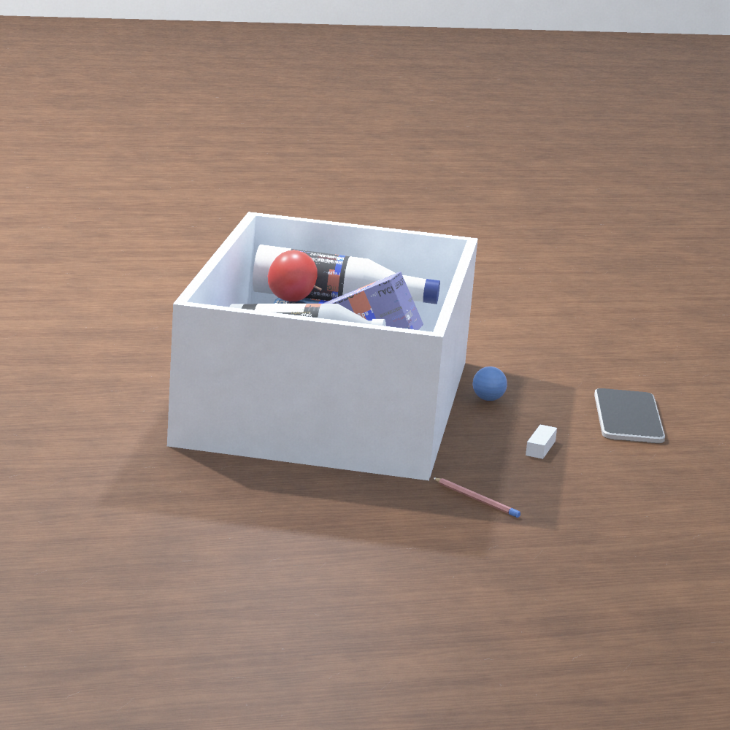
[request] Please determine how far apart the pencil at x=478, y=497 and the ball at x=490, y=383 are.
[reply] 0.3 m.
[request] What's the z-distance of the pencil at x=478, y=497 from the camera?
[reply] 2.1 m.
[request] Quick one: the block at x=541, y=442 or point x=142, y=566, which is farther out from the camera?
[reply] The block at x=541, y=442.
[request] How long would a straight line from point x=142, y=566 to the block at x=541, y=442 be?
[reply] 0.6 m.
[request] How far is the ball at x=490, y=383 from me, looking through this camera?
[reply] 2.3 m.
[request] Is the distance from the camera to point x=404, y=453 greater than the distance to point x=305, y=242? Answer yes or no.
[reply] No.
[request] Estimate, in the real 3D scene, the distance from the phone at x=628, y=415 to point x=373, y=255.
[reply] 0.4 m.
